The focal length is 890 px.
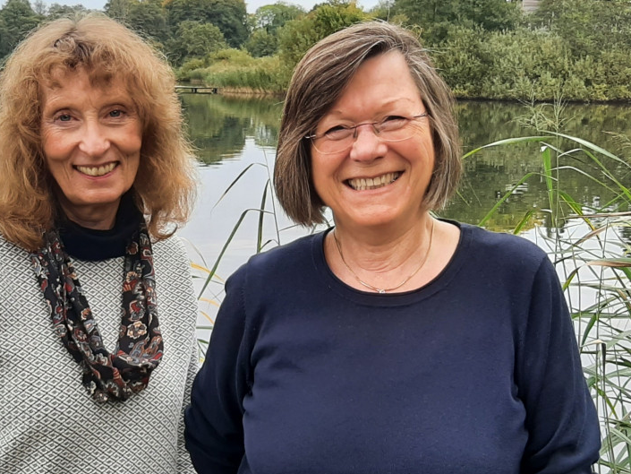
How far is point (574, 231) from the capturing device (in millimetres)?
2892

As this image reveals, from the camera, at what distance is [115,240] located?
1.45 m

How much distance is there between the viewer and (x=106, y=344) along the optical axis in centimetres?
136

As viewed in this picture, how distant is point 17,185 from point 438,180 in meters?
0.64

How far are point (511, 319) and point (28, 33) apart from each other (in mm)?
926

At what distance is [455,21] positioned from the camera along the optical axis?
105 feet

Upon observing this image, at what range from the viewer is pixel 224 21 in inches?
1196

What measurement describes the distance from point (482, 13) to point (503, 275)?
3308 centimetres

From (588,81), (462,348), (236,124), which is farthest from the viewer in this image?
(588,81)

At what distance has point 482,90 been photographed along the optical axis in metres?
24.0

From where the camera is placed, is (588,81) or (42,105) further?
(588,81)

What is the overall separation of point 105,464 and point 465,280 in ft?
2.03

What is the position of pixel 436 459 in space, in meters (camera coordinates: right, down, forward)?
(0.15, 0.28, 1.13)

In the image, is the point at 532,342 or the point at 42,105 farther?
the point at 42,105

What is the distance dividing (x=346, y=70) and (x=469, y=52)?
2464 centimetres

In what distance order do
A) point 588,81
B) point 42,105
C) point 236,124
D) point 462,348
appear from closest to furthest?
1. point 462,348
2. point 42,105
3. point 236,124
4. point 588,81

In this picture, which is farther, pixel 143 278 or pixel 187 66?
pixel 187 66

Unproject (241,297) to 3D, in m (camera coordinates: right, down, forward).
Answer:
(-0.11, 0.09, 1.33)

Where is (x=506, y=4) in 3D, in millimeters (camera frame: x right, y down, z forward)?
(7002, -8523, 33226)

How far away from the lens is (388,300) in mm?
1234

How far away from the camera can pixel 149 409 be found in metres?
1.41

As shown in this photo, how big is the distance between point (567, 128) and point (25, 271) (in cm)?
263

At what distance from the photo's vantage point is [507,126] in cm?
1648
